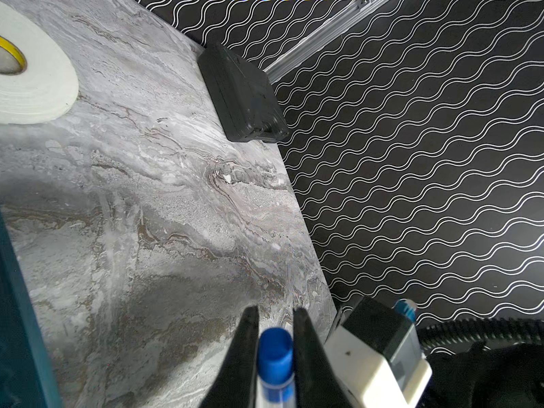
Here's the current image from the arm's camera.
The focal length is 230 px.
> How far away from the viewer does the blue cap at pixel (274,347) sit? In millimetres, please.
72
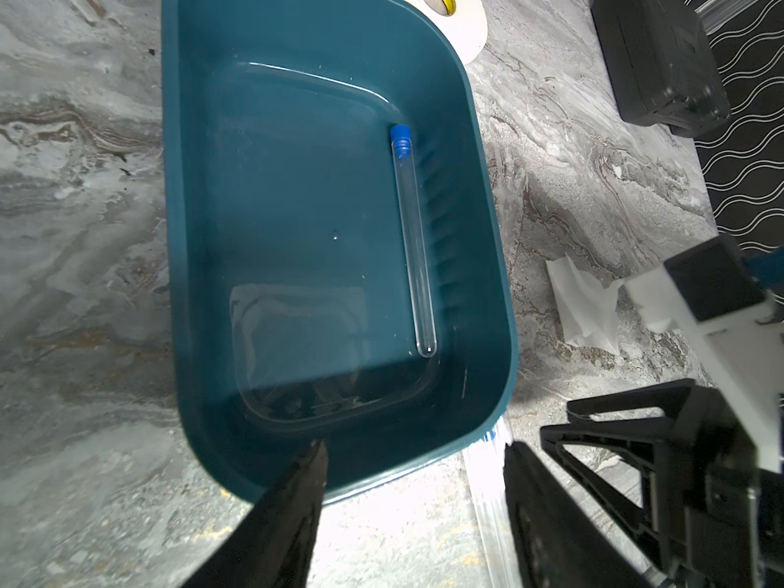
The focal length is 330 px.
> How far away from the viewer does the tray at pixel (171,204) sit? In millimetres, please.
121
